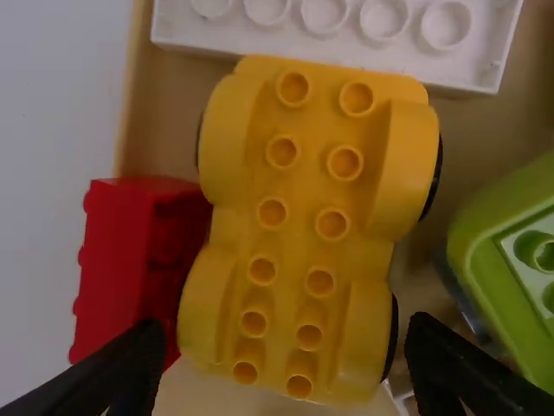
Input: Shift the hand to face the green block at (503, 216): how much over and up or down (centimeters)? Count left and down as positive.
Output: [-4.5, -4.1]
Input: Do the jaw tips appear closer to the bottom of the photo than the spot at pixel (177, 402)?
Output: no
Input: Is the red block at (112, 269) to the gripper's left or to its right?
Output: left
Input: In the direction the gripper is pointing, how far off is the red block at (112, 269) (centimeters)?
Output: 0.6
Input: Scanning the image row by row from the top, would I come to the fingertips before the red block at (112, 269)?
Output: no
